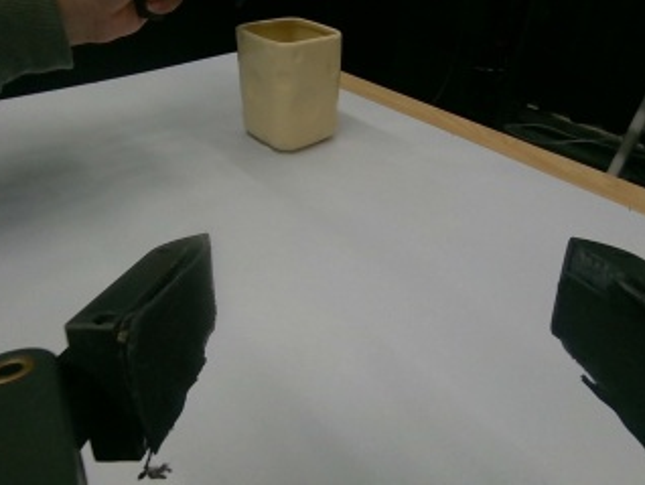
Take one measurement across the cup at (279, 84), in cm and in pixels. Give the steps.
True size: about 9.9 cm
Edge pixels: (240, 84), (339, 84)
Size in pixels = 339 - 240 = 99 px
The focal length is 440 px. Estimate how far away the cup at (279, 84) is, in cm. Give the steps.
Depth = focal length * true size / size in pixels = 440 * 9.9 / 99 = 44.0 cm
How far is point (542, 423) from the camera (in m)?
0.24
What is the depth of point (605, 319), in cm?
8.0
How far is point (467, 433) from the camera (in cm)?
23.2
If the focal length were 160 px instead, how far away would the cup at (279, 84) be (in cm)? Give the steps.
Depth = focal length * true size / size in pixels = 160 * 9.9 / 99 = 16.0 cm
